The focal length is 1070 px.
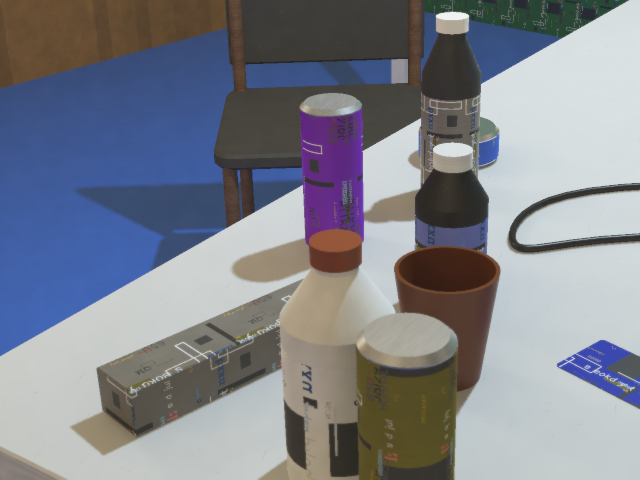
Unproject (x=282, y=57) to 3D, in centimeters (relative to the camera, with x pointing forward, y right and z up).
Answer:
(231.0, -8.1, 39.3)

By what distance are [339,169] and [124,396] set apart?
0.300 metres

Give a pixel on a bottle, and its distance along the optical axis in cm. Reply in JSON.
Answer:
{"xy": [450, 92], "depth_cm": 98.7}

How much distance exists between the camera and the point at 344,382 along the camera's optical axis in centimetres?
60.6

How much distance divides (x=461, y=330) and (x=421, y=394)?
180 millimetres

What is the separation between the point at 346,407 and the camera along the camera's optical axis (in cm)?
61.3

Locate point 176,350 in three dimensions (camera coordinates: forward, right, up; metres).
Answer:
(0.740, -0.099, -0.076)

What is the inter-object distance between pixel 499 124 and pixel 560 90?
152mm

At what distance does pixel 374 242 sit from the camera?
96.8cm

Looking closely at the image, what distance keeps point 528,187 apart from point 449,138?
116 millimetres

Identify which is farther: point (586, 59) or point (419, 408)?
point (586, 59)

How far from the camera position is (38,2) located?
13.111ft

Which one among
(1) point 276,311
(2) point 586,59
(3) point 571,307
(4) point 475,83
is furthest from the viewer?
(2) point 586,59

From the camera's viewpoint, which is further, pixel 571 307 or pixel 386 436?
pixel 571 307

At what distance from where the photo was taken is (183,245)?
271.0cm

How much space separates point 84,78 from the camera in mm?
4065

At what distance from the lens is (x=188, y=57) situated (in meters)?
4.282

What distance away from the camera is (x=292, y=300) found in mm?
619
